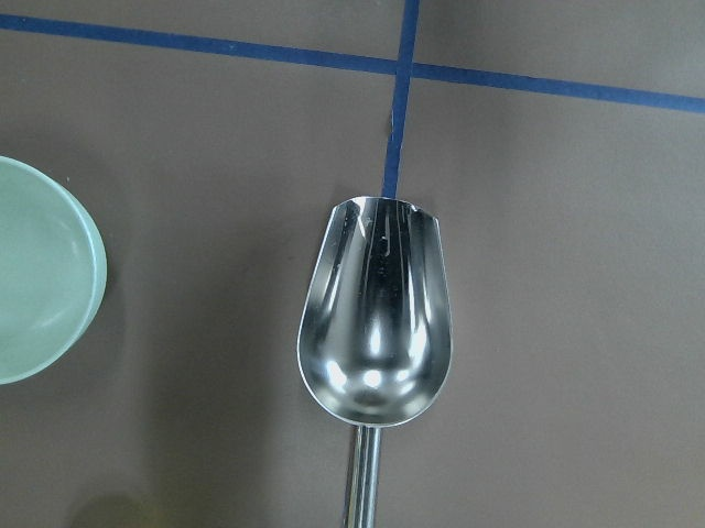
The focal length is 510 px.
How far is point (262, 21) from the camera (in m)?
0.347
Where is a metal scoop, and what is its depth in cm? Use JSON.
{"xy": [375, 319], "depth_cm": 33.2}
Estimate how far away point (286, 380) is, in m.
0.358
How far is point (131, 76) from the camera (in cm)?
34.7
